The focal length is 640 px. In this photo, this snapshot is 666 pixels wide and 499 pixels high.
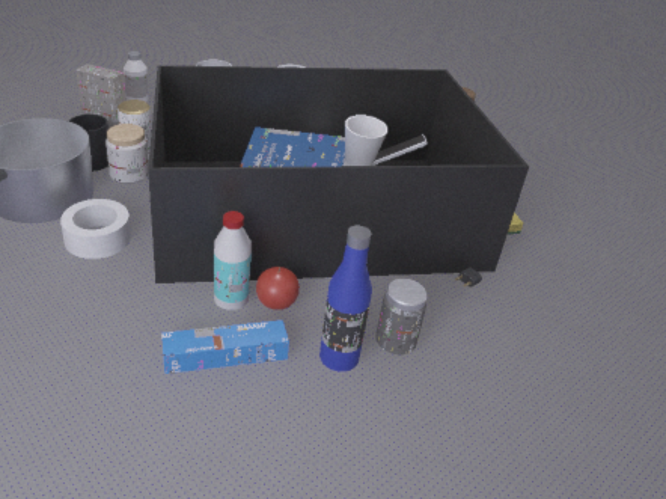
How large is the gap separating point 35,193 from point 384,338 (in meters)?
0.662

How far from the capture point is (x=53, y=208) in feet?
3.728

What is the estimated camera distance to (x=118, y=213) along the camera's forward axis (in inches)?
43.74

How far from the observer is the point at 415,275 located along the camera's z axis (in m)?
1.144

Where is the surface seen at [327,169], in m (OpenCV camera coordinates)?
(-0.008, -0.122, 0.974)

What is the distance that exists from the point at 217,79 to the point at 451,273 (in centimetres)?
59.4

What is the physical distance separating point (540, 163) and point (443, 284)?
55.6 centimetres

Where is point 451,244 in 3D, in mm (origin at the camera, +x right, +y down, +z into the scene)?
(203, -8, 1118)

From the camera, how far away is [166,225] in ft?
3.220

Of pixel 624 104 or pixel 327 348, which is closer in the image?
pixel 327 348

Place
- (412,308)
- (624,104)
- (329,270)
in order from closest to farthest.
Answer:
(412,308) < (329,270) < (624,104)

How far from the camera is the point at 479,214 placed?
1.088 m

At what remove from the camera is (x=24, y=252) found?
107.3 cm

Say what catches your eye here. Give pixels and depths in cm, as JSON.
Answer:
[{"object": "cup", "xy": [362, 145], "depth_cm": 118.5}, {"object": "bottle", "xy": [232, 263], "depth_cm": 96.2}]

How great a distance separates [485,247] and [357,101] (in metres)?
0.433

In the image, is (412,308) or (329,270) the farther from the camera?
(329,270)

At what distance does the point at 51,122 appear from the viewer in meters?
1.224

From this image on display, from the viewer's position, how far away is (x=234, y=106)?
1301 mm
